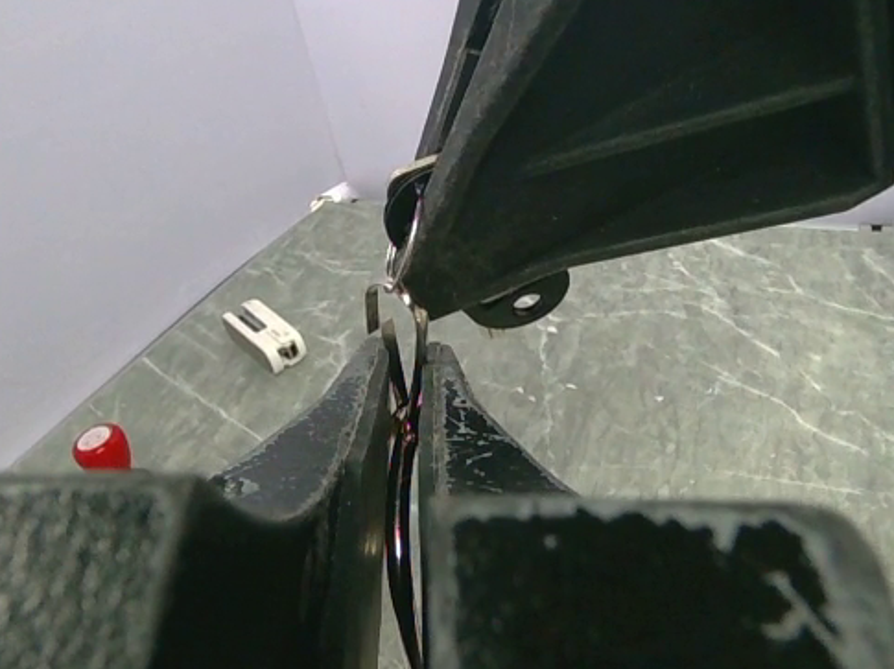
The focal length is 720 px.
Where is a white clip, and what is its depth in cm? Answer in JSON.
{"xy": [264, 336], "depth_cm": 65.3}
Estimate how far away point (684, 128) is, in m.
0.105
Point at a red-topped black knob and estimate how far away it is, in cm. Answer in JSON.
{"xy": [100, 446], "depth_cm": 49.5}
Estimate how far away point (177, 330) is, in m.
0.745
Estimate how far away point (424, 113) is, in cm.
87.1
